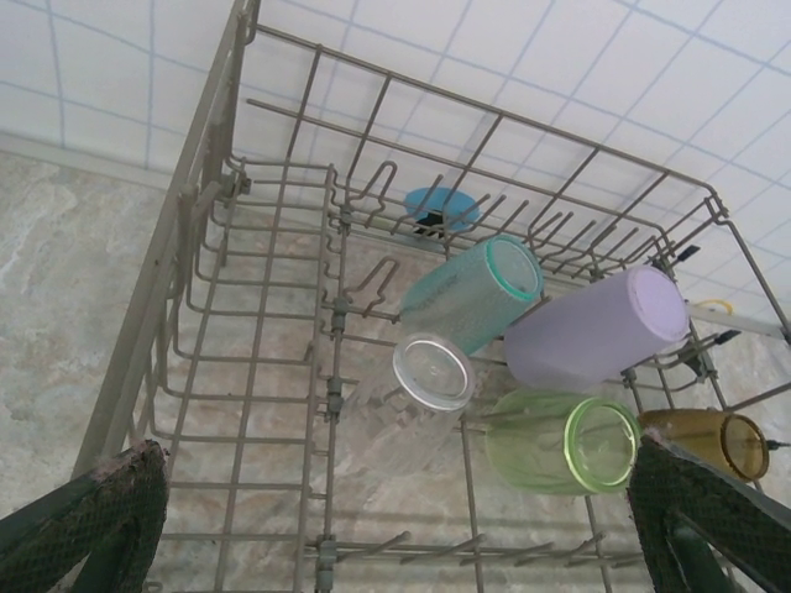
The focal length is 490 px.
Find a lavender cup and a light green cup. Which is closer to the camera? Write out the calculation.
Lavender cup: pixel (596, 326), depth ≈ 35.0 cm
Light green cup: pixel (559, 440), depth ≈ 31.5 cm
Comparison: 31.5 < 35.0
Closer: light green cup
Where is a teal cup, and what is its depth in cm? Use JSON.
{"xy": [476, 295], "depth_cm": 34.5}
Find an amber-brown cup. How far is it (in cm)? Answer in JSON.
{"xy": [707, 440], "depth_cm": 36.7}
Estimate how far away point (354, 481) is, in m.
0.370
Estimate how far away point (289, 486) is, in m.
0.344
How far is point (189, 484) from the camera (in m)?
0.326
